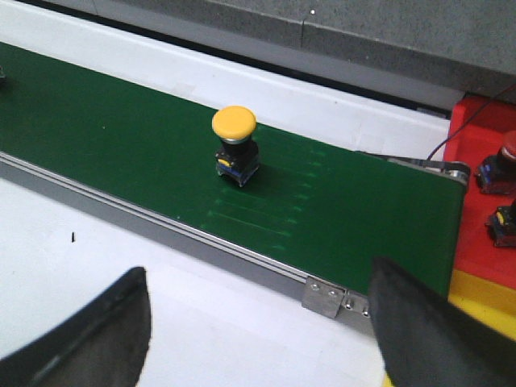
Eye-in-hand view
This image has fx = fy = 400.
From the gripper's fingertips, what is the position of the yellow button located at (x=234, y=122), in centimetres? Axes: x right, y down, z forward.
[-2.0, -8.3, 21.2]
